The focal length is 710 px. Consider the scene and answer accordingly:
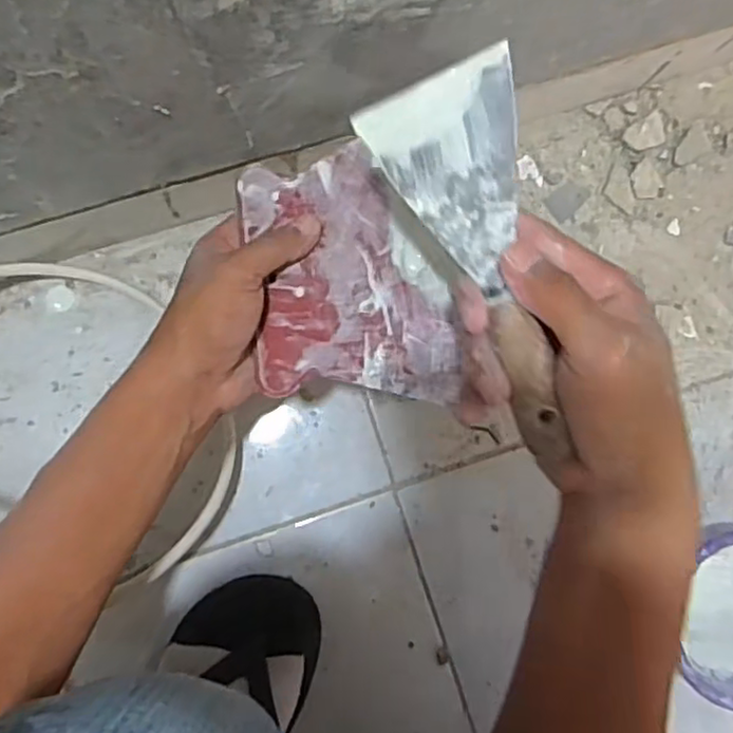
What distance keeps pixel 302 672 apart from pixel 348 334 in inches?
10.63

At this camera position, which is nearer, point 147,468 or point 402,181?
point 402,181

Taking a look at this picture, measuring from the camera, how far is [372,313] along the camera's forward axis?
399mm

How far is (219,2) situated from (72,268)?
0.316m

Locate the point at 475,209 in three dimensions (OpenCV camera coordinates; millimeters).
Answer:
(48, -68, 308)

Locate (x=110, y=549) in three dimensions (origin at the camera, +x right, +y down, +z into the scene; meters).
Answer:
(-0.133, 0.095, 0.367)

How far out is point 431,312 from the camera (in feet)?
1.299

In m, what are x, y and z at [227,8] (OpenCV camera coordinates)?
(-0.062, -0.159, 0.315)

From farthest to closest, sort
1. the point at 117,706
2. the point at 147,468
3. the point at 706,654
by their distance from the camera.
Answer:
1. the point at 706,654
2. the point at 147,468
3. the point at 117,706

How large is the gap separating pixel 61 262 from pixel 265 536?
271mm

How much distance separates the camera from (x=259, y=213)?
1.358 ft

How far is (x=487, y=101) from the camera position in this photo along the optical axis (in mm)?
298

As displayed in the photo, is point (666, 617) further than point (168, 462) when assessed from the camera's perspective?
No

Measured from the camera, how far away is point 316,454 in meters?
0.567

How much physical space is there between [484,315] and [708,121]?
1.378 feet

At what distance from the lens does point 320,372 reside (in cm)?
39.9

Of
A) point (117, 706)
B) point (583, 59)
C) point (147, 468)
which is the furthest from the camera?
point (583, 59)

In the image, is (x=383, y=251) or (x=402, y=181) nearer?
(x=402, y=181)

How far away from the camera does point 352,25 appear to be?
360 millimetres

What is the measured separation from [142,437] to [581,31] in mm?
362

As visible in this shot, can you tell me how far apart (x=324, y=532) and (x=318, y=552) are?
0.053 ft

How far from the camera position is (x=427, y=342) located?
39.4 cm

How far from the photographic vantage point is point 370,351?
15.63 inches
